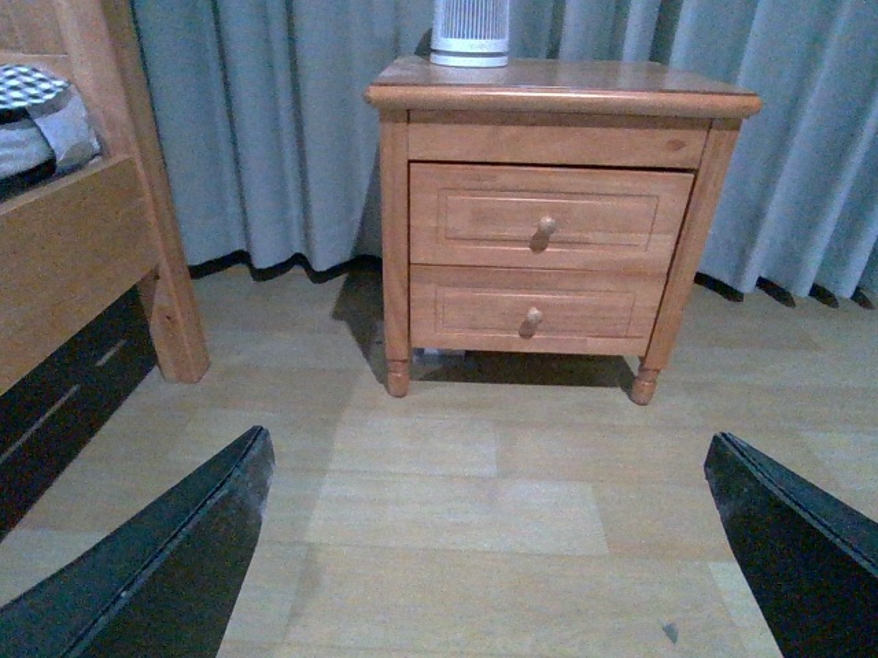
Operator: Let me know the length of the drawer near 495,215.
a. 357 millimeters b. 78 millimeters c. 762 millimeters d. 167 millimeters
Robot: a
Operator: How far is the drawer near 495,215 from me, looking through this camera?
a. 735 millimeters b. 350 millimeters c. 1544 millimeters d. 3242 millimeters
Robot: a
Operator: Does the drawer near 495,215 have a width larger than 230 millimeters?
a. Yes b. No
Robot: b
